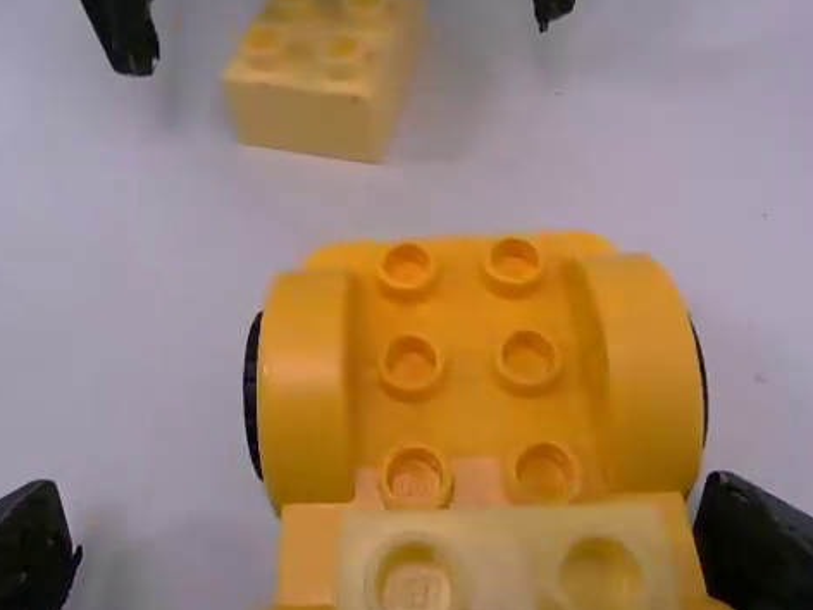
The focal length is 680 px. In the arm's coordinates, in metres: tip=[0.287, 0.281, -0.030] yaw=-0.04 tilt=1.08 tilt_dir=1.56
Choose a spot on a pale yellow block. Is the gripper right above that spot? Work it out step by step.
Pale yellow block: at (514, 591)
Where the gripper would land: (382, 517)
Gap right in the picture ≈ 0.015 m
Gap up in the picture ≈ -0.014 m
Picture right, in the arm's axes = (cos(yaw), sin(yaw)) = (cos(-0.04), sin(-0.04)) = (0.999, -0.040)
Picture up, in the arm's axes = (-sin(yaw), cos(yaw)) = (0.040, 0.999)
Move = gap right · picture right + gap up · picture up = 0.015 · (0.999, -0.040) + (-0.014) · (0.040, 0.999) = (0.014, -0.015) m
Target = tip + move = (0.287, 0.281) + (0.014, -0.015) = (0.301, 0.266) m
Distance to move = √(0.014² + (-0.015)²) = 0.021 m
Lined up (within 0.02 m)? 0.021 ≥ 0.02, so no
